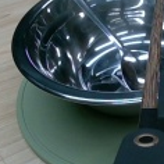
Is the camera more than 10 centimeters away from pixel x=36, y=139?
yep

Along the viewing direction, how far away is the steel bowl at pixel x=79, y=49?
around 21.7 centimeters

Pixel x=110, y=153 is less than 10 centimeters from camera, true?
nope

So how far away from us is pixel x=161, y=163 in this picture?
around 6.3 centimeters

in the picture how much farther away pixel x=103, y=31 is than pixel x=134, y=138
around 14.2 centimeters

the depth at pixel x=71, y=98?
around 14.6 centimeters

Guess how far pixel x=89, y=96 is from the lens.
around 14.5 centimeters

